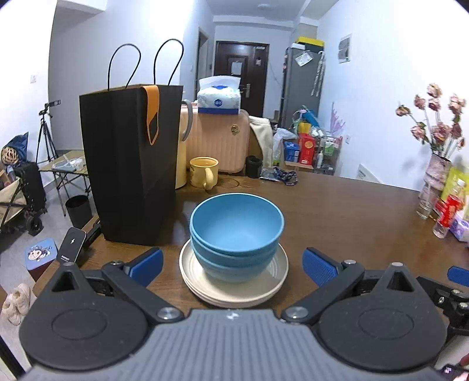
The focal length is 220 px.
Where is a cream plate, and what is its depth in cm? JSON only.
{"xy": [251, 292], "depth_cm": 36.1}
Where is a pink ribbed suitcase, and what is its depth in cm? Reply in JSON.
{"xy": [219, 137], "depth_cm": 76.4}
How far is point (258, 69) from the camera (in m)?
4.21
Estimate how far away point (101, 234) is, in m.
0.47
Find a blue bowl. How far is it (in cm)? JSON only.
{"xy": [232, 224], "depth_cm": 42.3}
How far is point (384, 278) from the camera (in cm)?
7.2
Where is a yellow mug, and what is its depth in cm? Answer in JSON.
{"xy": [204, 168], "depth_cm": 69.0}
